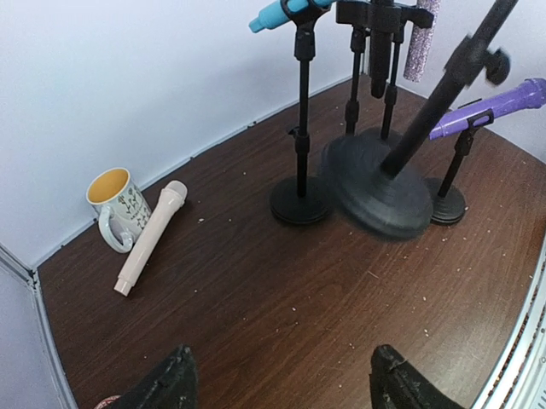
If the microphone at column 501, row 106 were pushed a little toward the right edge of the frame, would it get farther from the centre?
Yes.
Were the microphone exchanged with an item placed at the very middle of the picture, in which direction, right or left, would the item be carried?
Right.
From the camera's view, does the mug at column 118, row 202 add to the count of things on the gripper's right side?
No.
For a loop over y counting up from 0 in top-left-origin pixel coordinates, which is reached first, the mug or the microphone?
The microphone.
